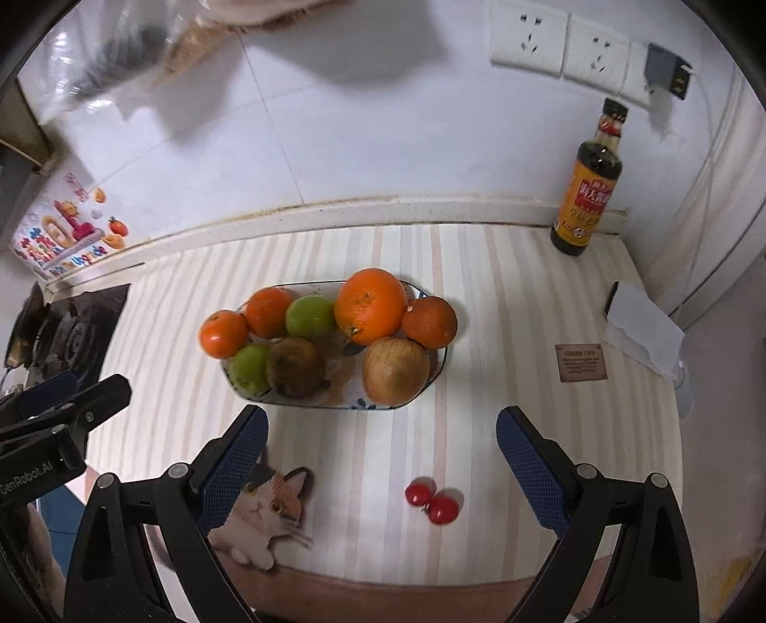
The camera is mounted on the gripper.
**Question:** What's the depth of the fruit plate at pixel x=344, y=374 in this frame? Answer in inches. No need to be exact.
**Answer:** The fruit plate at pixel x=344, y=374 sits about 13 in away.

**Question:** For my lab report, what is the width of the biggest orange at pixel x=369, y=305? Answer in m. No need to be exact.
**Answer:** My estimate is 0.07 m.

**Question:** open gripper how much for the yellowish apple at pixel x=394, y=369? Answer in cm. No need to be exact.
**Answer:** It measures about 6 cm.

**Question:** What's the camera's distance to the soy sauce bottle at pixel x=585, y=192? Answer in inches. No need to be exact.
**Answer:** Looks like 11 in.

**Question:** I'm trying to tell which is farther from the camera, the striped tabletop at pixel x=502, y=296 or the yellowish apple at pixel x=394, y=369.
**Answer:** I'd go with the striped tabletop.

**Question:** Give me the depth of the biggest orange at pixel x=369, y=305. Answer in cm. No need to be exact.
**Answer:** Somewhere near 28 cm.

